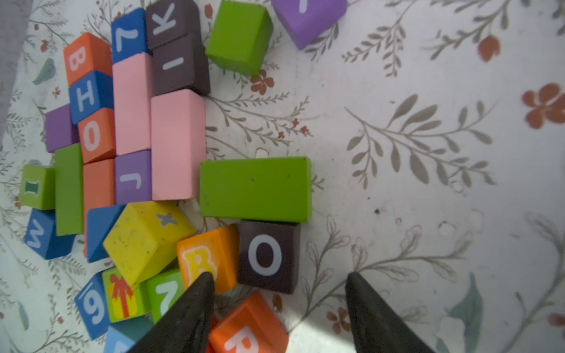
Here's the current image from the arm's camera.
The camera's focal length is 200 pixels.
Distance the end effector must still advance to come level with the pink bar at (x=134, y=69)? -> In the pointing direction, the distance still to close between the jaws and the pink bar at (x=134, y=69) is 0.081 m.
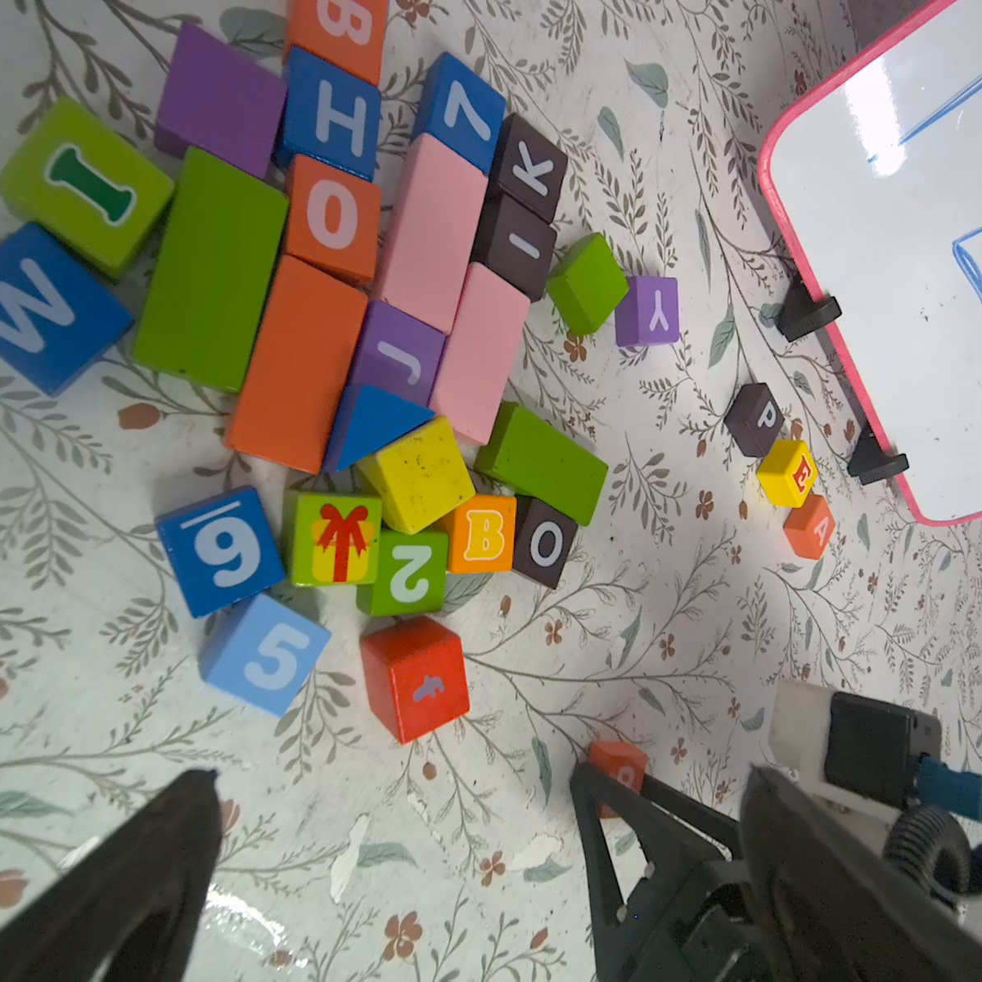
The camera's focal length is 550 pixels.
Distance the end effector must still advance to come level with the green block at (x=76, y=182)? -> In the pointing direction, the distance still to close between the jaws and the green block at (x=76, y=182) is 0.095 m.
